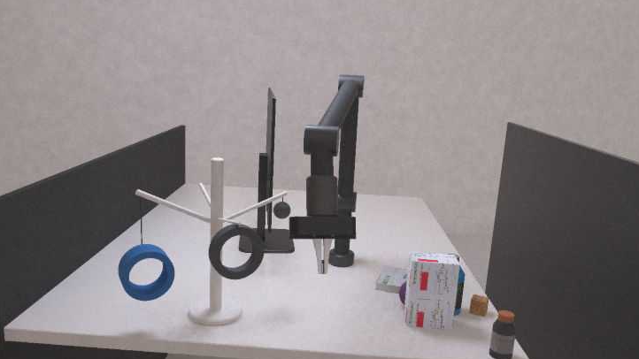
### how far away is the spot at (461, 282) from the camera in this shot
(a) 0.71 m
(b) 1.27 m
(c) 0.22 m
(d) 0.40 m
b

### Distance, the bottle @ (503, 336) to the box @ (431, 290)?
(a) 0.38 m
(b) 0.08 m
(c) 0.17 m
c

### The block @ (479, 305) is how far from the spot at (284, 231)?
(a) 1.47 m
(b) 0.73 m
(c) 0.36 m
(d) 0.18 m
b

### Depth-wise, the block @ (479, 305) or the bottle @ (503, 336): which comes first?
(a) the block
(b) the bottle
b

